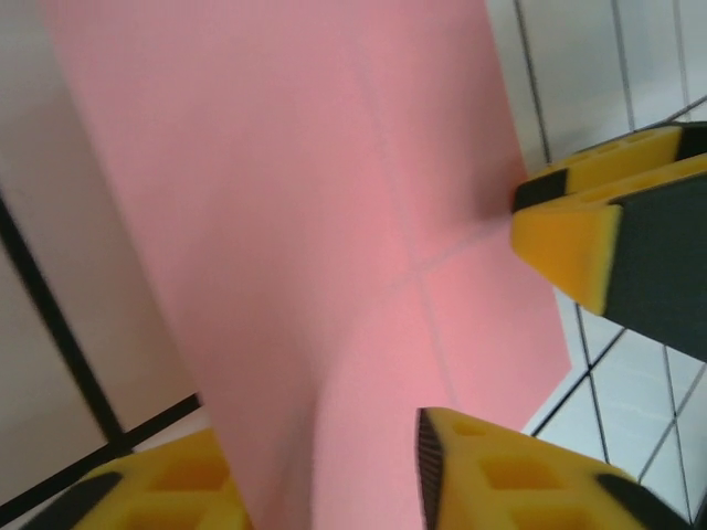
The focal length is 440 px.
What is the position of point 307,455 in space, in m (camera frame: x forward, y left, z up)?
(0.127, 0.013, -0.055)

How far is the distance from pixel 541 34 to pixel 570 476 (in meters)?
0.200

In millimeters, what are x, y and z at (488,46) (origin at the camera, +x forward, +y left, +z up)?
(175, -55, 89)

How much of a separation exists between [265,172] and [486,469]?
0.088 m

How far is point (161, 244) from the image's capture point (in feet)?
0.335

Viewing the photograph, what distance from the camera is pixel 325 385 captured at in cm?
13.0

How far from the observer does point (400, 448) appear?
15.0 centimetres

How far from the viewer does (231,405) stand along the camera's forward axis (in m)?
0.113

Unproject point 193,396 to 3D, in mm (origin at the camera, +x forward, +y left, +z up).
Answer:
(107, 39, -32)

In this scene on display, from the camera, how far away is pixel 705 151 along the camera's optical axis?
159mm

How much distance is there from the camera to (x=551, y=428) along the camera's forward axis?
20.9 cm

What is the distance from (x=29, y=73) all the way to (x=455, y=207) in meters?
0.131

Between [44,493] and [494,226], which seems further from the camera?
[494,226]

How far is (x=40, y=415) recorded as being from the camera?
0.291 ft

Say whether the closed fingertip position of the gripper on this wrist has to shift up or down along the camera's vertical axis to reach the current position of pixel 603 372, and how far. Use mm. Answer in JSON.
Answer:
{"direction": "down", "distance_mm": 24}

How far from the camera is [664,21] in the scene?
285mm

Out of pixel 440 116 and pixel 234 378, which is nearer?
pixel 234 378

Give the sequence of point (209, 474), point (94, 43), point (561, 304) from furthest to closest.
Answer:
point (561, 304), point (94, 43), point (209, 474)

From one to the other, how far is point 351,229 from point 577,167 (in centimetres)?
10.0

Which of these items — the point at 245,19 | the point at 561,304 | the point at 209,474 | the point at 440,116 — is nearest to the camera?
the point at 209,474

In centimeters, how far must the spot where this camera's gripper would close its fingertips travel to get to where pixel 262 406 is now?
3.5

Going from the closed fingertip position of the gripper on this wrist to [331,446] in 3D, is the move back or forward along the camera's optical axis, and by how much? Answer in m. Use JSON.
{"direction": "forward", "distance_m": 0.038}

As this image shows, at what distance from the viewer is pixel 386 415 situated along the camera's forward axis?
145mm

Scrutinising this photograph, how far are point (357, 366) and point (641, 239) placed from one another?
0.294 ft

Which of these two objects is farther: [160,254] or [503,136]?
[503,136]

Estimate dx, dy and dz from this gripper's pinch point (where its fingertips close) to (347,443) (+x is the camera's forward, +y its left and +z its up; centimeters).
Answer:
(4.2, 0.3, -2.1)

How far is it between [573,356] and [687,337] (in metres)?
0.101
